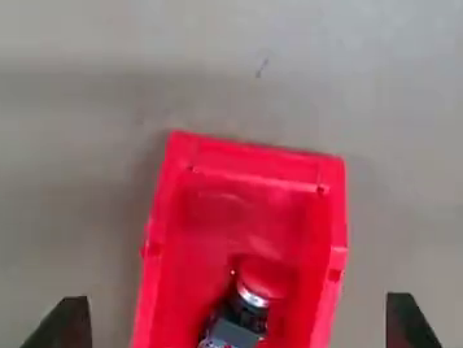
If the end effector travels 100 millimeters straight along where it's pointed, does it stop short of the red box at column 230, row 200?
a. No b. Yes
b. Yes
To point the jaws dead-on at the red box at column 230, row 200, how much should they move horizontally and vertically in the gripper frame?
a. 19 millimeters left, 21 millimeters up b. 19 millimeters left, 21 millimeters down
b. 19 millimeters left, 21 millimeters down
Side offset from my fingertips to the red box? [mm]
19 millimeters left
